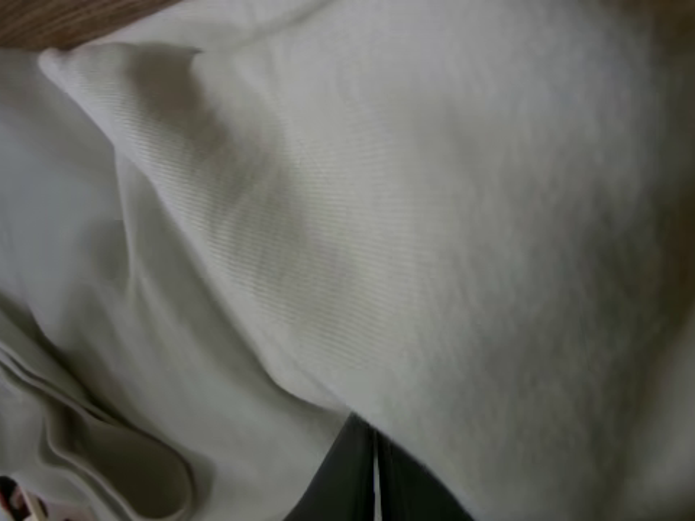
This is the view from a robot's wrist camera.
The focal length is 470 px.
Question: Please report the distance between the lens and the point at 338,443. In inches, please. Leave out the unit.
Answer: 3.0

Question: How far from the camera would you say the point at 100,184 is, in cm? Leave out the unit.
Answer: 15.6

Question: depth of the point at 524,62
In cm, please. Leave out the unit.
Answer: 7.6

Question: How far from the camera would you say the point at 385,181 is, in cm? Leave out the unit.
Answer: 9.3

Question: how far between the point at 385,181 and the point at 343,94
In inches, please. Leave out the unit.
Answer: 0.8

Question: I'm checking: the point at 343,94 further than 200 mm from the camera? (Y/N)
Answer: N

